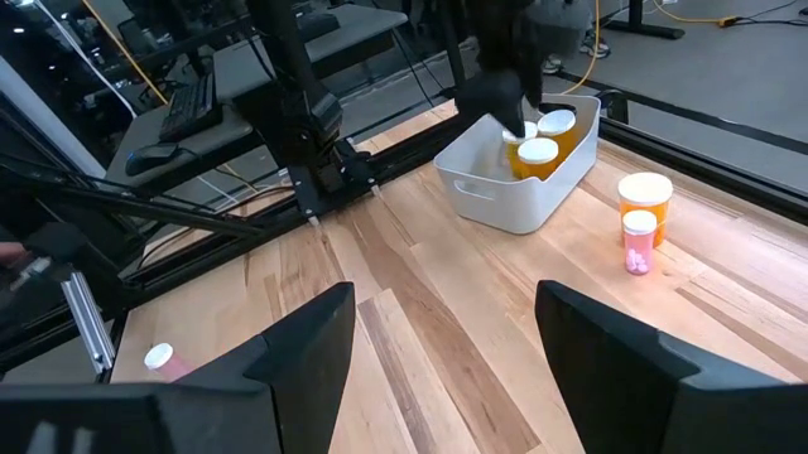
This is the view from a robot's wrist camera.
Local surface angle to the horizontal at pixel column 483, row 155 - 83°
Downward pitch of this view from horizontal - 37°
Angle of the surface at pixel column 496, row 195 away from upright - 2°
